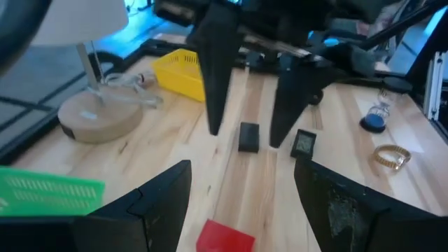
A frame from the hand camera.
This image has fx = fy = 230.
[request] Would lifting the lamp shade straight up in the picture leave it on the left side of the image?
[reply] Yes
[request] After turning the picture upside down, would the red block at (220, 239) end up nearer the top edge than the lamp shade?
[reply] Yes
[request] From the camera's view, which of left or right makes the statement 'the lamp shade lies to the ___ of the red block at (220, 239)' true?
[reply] Left
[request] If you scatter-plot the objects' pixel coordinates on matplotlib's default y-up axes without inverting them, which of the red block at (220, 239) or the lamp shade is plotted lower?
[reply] The lamp shade
